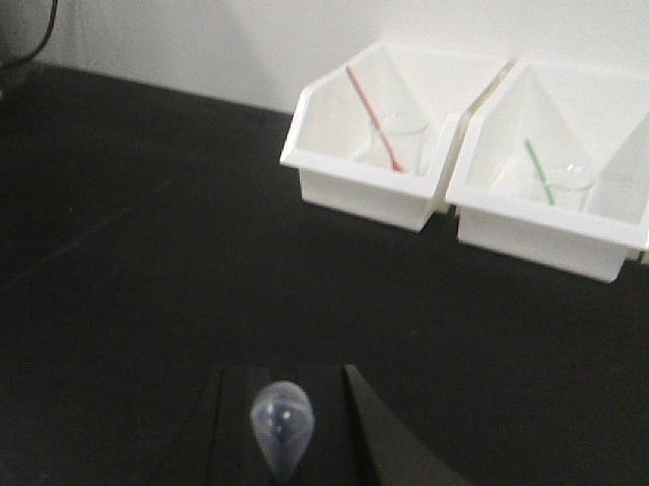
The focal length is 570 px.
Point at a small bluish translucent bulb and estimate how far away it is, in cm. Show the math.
Position in the image: (281, 429)
Endpoints: (269, 383), (299, 463)
Apparent size = √((299 − 269)² + (463 − 383)²) = 85 px
Real size ≈ 1.5 cm
Depth = focal length × real size ÷ apparent size = 570 × 1.5 ÷ 85 = 10.1 cm
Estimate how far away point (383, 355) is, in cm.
40.2
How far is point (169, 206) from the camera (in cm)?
58.1
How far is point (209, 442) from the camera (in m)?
0.090
